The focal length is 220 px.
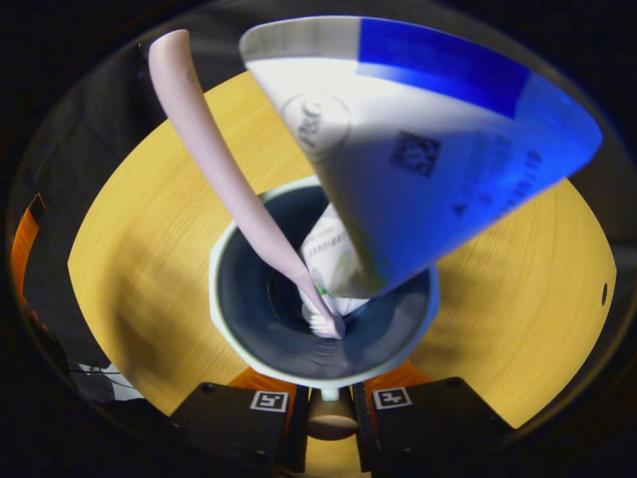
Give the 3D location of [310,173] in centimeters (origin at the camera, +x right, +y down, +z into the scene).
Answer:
(-0.8, -6.9, 19.0)

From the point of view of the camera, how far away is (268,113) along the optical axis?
22.8cm

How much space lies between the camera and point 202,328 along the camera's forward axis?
6.27 inches

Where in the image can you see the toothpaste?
(420, 152)

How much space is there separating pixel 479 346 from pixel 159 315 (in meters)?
0.319

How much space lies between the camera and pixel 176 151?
0.763 ft

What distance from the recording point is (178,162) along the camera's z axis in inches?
8.77

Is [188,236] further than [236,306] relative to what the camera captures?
Yes

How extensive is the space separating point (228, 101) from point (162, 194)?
0.199 meters

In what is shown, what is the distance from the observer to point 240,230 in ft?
0.222

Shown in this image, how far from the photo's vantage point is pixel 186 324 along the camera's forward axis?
0.530 feet

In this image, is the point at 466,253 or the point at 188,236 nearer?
the point at 466,253

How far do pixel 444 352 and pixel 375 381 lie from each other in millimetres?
116

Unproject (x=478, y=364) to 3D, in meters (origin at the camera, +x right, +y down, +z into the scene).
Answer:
(0.144, 0.130, 0.119)

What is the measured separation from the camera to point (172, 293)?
172 millimetres

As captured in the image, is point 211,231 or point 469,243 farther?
point 211,231

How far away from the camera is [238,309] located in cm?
7.3

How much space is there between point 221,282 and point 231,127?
25.8 centimetres

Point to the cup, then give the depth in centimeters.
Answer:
[248, 345], 6.2 centimeters

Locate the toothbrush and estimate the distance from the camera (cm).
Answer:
(202, 146), 4.8 cm
